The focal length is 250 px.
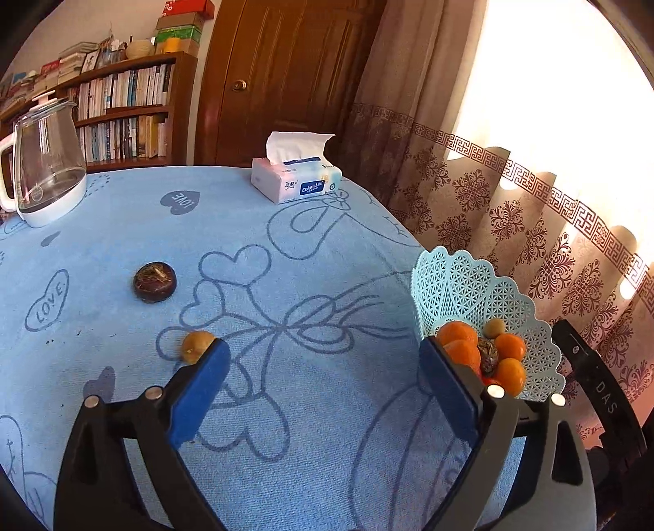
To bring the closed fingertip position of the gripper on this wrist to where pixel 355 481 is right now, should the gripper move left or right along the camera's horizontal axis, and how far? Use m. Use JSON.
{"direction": "right", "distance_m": 0.020}

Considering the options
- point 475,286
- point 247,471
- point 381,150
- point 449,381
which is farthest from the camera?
point 381,150

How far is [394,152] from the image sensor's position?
908 millimetres

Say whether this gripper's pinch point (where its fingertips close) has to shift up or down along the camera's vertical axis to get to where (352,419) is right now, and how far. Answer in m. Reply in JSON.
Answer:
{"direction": "down", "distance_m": 0.070}

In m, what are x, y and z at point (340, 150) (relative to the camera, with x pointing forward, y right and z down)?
(1.098, 0.078, -0.565)

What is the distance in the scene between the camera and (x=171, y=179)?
0.35 m

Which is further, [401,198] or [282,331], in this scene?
[401,198]

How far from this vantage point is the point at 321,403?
0.16 meters

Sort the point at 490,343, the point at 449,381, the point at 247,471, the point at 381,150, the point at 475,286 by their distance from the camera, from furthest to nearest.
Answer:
the point at 381,150 > the point at 475,286 > the point at 490,343 > the point at 247,471 > the point at 449,381

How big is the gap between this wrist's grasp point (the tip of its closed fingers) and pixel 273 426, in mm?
75

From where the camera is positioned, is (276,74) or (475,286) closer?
(475,286)

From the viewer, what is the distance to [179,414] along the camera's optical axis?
6.0 cm

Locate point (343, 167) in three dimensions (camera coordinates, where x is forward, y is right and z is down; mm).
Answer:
(1088, 92, -470)

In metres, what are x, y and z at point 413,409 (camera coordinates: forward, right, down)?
(0.166, 0.070, 0.110)

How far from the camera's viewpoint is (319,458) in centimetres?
12.7

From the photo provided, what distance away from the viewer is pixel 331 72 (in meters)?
1.00

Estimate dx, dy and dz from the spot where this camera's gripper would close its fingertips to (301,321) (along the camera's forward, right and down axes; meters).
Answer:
(0.081, -0.019, 0.009)

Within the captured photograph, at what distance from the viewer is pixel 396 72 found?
28.66 inches

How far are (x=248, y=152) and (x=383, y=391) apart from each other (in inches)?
52.62

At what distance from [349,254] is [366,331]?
10.9 centimetres

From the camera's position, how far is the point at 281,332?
0.20m

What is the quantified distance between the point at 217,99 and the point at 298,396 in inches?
53.89

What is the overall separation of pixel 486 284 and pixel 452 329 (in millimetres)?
121

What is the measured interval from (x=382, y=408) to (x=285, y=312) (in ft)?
0.37

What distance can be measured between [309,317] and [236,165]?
1.27m

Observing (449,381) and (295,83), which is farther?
(295,83)

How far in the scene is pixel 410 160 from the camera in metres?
0.92
